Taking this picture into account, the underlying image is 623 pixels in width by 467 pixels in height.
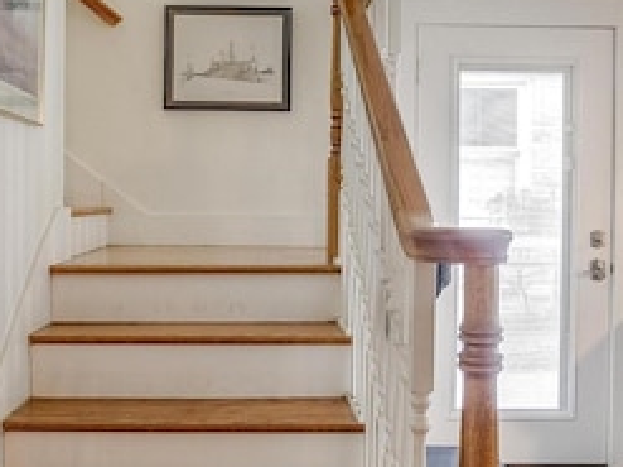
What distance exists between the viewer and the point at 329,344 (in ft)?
7.55

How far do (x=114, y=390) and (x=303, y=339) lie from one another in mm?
552

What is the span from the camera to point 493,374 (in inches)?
55.8

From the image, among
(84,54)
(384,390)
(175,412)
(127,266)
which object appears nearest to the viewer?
(384,390)

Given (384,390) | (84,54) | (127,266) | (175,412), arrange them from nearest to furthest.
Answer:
(384,390) → (175,412) → (127,266) → (84,54)

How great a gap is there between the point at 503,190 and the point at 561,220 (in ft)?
1.05

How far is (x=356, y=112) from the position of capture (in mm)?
2318

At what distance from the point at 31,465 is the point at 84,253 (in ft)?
3.79

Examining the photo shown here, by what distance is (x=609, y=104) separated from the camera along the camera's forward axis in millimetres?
4062

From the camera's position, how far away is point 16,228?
85.3 inches

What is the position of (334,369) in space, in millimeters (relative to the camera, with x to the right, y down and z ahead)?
(59, 381, 2321)

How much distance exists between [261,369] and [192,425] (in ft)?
1.12

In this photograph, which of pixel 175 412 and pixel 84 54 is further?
pixel 84 54

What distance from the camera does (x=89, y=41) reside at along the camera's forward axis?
12.5 ft

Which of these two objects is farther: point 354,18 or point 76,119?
point 76,119

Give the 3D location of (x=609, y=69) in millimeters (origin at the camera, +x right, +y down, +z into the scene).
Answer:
(1435, -798, 4063)

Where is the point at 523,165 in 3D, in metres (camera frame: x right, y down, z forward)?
(1.02, -0.33, 4.06)

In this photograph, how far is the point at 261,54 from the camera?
3862 millimetres

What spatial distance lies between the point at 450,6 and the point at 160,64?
4.67 ft

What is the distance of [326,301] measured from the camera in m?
2.59

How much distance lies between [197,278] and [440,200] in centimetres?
174

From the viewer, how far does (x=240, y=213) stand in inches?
154

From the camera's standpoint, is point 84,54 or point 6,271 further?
point 84,54
